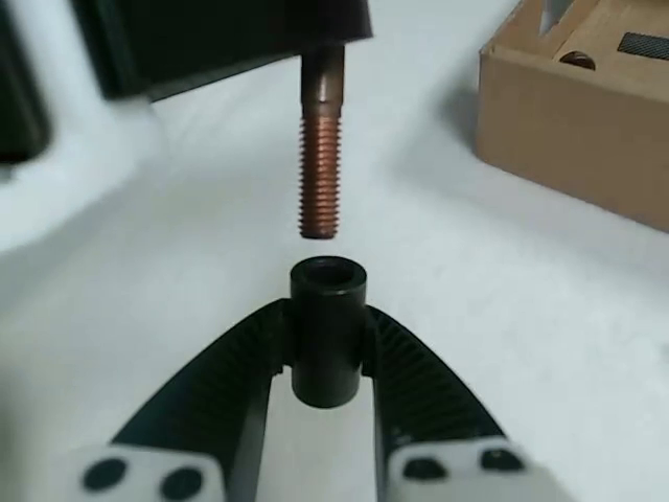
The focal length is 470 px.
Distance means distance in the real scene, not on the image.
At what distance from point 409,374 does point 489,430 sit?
0.02 metres

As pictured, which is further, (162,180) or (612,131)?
(162,180)

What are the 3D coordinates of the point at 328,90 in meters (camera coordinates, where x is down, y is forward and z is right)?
(-0.036, 0.106, -0.003)

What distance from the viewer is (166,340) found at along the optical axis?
223 millimetres

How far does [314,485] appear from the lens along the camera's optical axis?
176mm

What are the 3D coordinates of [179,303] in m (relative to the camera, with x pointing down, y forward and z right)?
(0.026, 0.234, -0.081)

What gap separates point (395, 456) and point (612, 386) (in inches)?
5.23

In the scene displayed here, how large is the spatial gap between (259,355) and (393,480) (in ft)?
0.15

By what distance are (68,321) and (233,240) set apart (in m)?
0.09

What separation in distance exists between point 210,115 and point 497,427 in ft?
0.92

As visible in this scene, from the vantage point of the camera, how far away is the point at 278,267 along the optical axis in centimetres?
23.4

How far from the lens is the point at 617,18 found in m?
0.28

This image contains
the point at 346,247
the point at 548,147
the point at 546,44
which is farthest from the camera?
the point at 546,44

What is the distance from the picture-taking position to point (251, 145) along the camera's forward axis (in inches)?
11.32

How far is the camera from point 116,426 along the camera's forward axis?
205 millimetres

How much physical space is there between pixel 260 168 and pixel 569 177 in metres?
0.16

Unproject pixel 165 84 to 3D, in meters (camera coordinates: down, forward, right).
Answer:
(-0.033, 0.095, -0.036)

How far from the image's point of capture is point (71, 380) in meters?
0.22

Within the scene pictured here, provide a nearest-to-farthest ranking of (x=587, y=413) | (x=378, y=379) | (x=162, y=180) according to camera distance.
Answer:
(x=378, y=379) → (x=587, y=413) → (x=162, y=180)

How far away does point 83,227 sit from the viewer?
27.6 cm

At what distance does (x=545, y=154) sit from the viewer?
208mm

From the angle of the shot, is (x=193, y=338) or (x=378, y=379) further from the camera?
(x=193, y=338)

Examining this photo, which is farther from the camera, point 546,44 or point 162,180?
point 162,180
